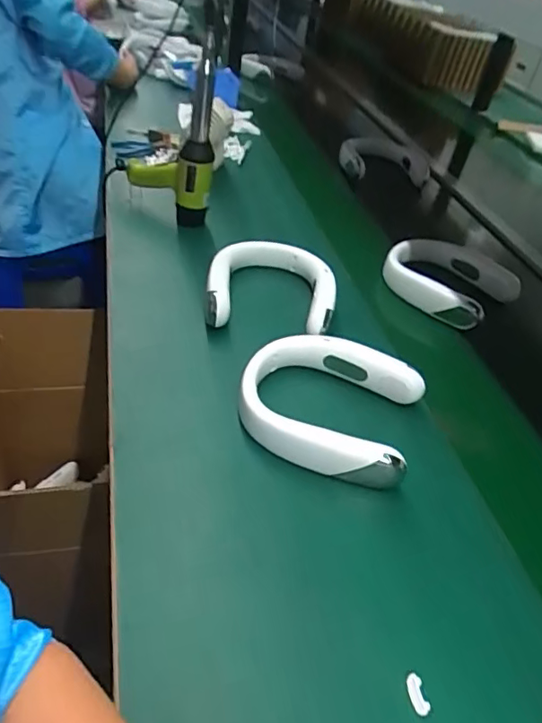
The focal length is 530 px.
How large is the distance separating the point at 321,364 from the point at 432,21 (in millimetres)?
1293

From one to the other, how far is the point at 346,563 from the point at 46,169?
902 mm

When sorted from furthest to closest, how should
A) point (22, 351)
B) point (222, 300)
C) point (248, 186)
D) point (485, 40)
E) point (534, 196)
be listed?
point (534, 196) > point (485, 40) > point (248, 186) > point (22, 351) > point (222, 300)

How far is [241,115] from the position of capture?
3.592 ft

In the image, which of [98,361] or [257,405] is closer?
[257,405]

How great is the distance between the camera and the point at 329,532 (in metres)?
0.537

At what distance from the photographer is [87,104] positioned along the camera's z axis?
1303 millimetres

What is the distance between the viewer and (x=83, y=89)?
119.9cm

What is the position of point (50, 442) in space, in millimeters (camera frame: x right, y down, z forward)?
(-473, 175, 1148)

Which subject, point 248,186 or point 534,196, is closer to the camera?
point 248,186

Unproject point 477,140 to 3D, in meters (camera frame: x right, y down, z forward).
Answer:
(0.619, -0.661, 1.585)

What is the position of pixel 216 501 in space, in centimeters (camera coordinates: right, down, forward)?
(-5.5, 14.3, 54.5)

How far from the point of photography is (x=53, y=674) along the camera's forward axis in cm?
34.4

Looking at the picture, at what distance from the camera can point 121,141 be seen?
96.1cm

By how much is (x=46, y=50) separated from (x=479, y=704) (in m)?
1.012

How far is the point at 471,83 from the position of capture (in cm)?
152.8

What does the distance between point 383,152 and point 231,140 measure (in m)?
0.356

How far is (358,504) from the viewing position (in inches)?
21.94

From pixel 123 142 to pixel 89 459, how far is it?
669 millimetres

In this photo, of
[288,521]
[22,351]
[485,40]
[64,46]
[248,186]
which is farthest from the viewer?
[485,40]

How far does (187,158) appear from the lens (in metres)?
0.760

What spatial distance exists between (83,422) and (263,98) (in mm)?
916
